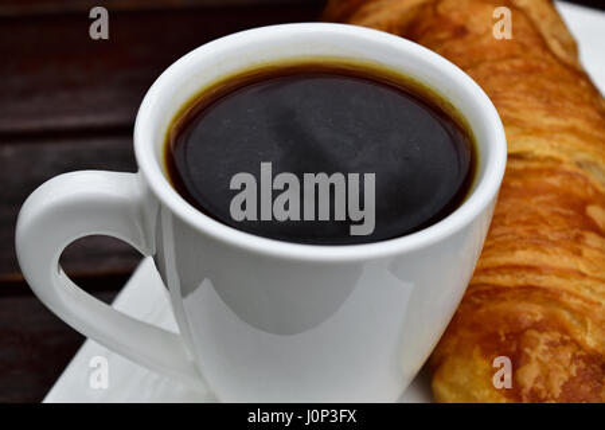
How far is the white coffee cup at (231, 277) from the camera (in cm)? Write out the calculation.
Endpoints: (18, 212), (493, 212)
Actual size ≈ 9.9 cm
Size in pixels = 493 − 18 = 475 px
Focal length ≈ 1360 px
Distance from the camera = focal length × actual size ÷ size in pixels = 1360 × 9.9 ÷ 475 = 28.3 cm
